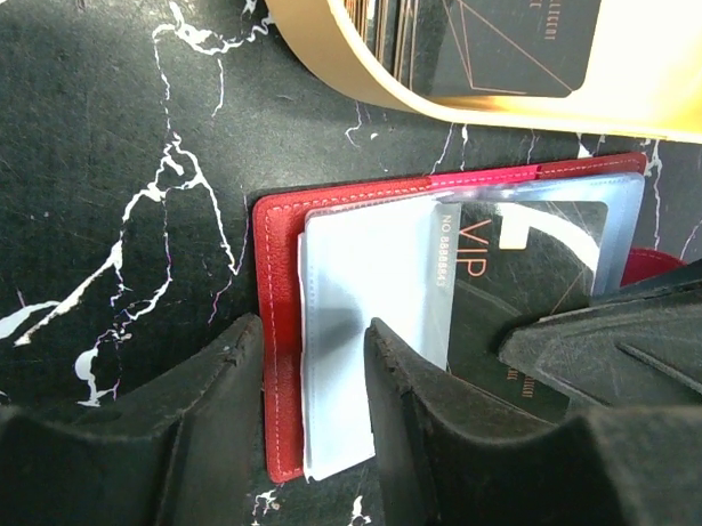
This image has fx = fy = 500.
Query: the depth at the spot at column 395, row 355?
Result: Approx. 11.0 cm
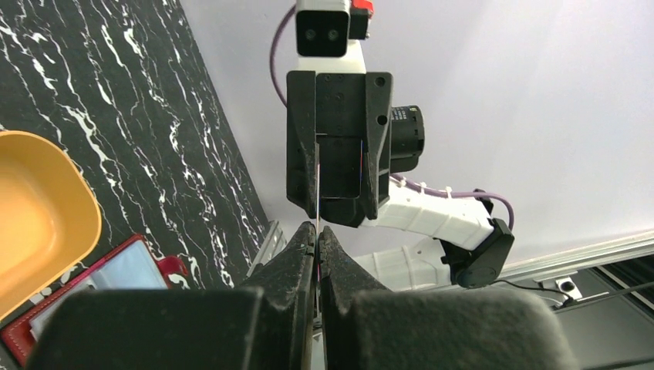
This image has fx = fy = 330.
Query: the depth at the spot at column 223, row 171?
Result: Approx. 63.6 cm
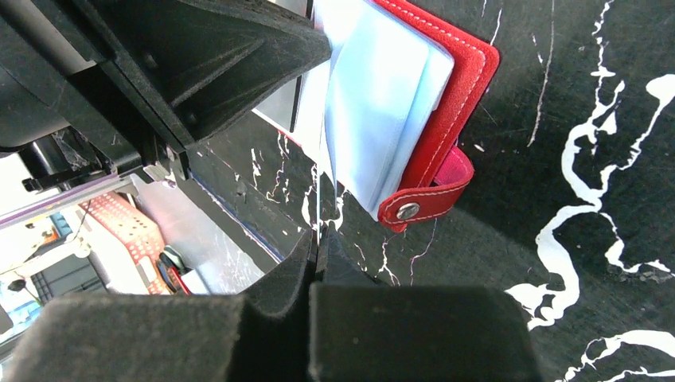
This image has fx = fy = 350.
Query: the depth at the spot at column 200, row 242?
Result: Approx. 55.2 cm
